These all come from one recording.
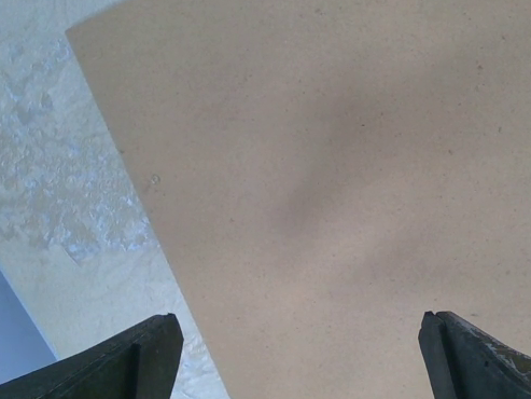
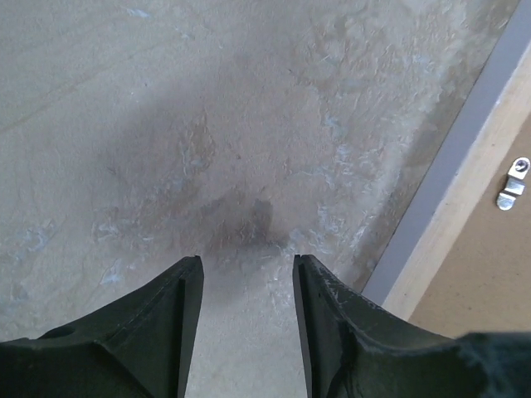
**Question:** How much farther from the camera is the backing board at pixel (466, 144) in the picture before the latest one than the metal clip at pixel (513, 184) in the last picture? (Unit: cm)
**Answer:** 5.3 centimetres

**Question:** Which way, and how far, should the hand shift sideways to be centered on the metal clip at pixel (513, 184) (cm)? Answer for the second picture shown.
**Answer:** 12.1 centimetres right

